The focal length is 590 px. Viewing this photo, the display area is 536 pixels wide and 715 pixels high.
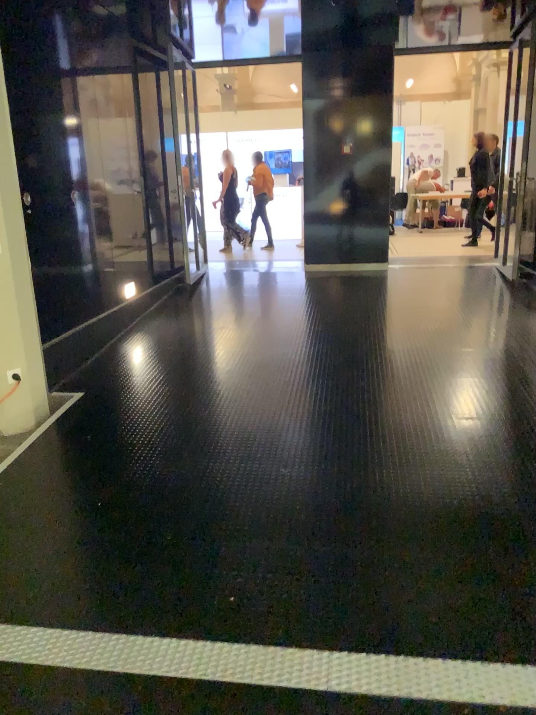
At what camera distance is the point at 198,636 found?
6.64 feet

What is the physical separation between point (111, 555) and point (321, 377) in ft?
7.09

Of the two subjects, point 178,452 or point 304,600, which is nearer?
point 304,600

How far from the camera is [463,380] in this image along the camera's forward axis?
4102 mm

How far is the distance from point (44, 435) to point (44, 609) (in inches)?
58.3

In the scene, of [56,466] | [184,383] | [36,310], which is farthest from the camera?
[36,310]

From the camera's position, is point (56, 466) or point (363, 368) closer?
point (56, 466)

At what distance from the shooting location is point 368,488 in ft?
9.37

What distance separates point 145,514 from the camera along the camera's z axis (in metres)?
2.72

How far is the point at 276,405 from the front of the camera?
3.82 meters

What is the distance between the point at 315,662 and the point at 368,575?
18.6 inches

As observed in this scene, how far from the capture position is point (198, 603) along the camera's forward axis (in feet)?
7.14

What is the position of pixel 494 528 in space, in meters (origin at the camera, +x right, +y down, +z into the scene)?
(0.96, 0.73, 2.53)

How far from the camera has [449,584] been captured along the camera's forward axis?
2.23 m

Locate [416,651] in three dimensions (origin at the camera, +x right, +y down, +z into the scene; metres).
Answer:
(0.48, 0.97, 1.94)

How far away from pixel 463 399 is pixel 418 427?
0.53 m

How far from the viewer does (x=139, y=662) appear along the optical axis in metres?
1.94

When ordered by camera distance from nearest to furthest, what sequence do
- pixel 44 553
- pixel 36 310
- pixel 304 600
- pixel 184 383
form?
pixel 304 600 → pixel 44 553 → pixel 184 383 → pixel 36 310

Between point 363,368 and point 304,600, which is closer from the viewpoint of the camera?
point 304,600

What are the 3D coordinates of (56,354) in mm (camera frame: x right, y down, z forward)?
(-1676, -5, 4668)

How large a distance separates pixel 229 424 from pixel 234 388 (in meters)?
0.58

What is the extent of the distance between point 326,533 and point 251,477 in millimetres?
577

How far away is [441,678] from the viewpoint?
1822 mm
